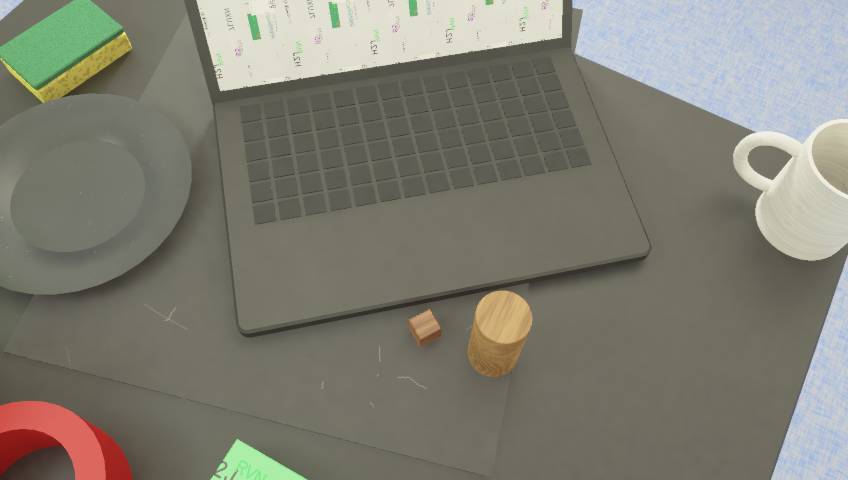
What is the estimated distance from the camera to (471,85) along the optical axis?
0.606 meters

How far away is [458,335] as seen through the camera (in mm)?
516

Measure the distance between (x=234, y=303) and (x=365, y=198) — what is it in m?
0.124

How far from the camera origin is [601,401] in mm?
498

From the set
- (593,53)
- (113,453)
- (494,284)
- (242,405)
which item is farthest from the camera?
(593,53)

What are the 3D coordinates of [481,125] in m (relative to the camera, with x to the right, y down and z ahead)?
(0.046, -0.092, 0.587)

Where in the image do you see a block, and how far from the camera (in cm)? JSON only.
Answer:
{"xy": [424, 327], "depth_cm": 50.1}

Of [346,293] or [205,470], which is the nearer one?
[205,470]

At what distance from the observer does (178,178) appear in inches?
21.94

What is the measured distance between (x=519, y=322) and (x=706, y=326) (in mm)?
164

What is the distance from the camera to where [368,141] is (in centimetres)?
57.8

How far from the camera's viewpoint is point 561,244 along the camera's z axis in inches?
21.18

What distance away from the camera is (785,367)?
1.677 feet

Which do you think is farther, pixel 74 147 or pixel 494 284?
pixel 74 147

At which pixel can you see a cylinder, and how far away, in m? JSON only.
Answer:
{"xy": [498, 333], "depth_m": 0.444}

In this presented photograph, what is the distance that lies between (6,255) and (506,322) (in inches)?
14.32

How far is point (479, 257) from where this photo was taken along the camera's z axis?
1.744ft

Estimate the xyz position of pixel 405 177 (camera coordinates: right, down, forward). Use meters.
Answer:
(-0.014, -0.048, 0.563)

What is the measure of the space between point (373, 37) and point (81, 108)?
9.53 inches
